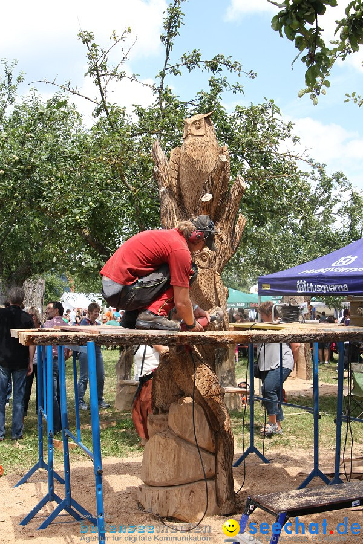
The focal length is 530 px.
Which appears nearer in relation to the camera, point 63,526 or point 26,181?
point 63,526

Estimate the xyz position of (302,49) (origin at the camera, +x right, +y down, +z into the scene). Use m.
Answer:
(0.92, -1.70, 4.04)

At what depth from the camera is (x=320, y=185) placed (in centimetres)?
2686

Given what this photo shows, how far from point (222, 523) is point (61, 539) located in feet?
4.53

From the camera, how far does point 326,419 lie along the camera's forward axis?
30.7ft

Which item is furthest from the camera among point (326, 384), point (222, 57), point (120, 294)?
point (326, 384)

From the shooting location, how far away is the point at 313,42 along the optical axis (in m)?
4.03

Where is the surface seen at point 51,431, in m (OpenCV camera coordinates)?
(-1.18, 1.45, 4.83)

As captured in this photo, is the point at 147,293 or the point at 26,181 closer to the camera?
the point at 147,293

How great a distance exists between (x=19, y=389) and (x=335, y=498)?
5309 mm

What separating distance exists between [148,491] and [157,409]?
78cm

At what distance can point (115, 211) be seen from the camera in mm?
8492

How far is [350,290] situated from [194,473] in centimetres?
452

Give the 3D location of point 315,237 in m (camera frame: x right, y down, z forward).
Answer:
(6.75, -1.72, 26.66)

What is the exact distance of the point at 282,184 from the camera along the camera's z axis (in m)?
9.33

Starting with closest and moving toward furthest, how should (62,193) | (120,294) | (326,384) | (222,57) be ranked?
1. (120,294)
2. (62,193)
3. (222,57)
4. (326,384)

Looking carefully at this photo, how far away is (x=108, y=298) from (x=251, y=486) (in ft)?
9.36

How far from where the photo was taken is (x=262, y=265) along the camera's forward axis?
91.4ft

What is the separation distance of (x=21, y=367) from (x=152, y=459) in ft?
11.0

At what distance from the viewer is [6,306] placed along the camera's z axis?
866 cm

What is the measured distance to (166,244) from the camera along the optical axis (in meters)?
4.34

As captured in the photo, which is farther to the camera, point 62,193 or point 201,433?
point 62,193

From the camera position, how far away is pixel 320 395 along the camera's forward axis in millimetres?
11492
